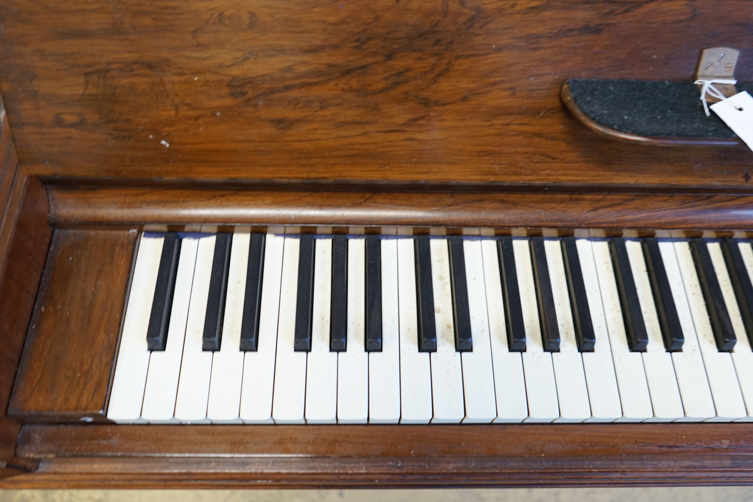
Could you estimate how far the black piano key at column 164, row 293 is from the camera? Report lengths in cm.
From the lens, the black piano key at column 164, row 293 is about 50.0 cm away.

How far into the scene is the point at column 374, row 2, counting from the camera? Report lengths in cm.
From the lens, the point at column 374, row 2 is about 46.0 cm away.

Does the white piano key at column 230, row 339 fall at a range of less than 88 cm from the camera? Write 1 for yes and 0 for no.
1

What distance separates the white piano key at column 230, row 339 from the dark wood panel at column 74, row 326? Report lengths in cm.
The white piano key at column 230, row 339 and the dark wood panel at column 74, row 326 sit about 11.6 cm from each other.

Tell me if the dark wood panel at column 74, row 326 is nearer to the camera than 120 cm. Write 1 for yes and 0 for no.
1

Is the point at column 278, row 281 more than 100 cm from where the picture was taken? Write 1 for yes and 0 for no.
0

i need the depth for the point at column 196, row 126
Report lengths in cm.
The distance from the camera to the point at column 196, row 126 comes out to 48.2 cm.

